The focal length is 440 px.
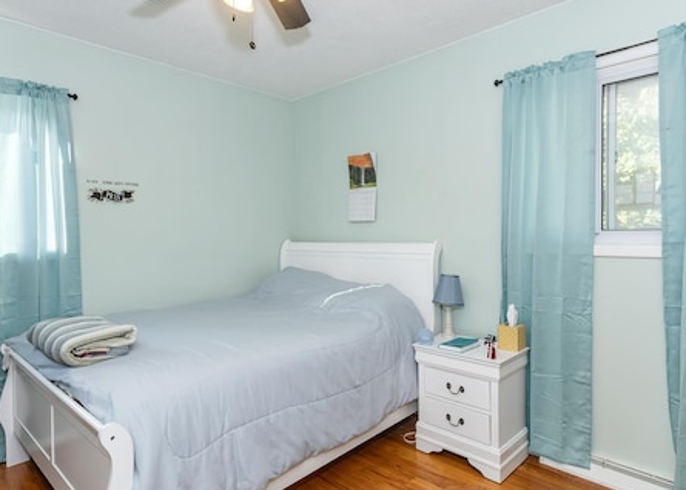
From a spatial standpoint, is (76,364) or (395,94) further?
(395,94)

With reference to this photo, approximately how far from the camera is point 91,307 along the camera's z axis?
272 cm

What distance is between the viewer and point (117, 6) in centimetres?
231

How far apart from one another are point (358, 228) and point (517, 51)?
1.58 metres

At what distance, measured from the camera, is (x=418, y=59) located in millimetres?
3092

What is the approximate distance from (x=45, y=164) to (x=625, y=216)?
3.21 metres

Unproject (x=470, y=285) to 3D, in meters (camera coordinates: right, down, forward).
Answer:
(0.80, 0.26, 2.86)

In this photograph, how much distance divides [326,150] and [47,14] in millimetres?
2083

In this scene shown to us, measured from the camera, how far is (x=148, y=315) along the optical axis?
270 centimetres

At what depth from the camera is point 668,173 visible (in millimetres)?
2134

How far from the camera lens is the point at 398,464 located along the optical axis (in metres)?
2.46

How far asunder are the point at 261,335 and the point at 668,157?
82.4 inches

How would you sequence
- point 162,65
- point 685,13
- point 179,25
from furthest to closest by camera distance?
1. point 162,65
2. point 179,25
3. point 685,13

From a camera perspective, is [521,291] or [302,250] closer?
[521,291]

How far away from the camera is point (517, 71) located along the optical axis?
259 cm

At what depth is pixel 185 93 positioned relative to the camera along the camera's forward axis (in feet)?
10.5

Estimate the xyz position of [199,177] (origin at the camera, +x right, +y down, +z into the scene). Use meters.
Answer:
(-1.11, -0.51, 3.31)

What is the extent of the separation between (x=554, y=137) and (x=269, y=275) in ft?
7.83

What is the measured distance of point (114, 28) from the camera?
2537 millimetres

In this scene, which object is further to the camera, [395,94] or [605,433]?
[395,94]

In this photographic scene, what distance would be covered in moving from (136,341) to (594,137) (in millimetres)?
2503

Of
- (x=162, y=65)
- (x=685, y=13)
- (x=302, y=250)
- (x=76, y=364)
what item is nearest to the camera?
(x=76, y=364)

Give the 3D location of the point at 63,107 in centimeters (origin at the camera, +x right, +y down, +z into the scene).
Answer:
(-168, -83, 254)
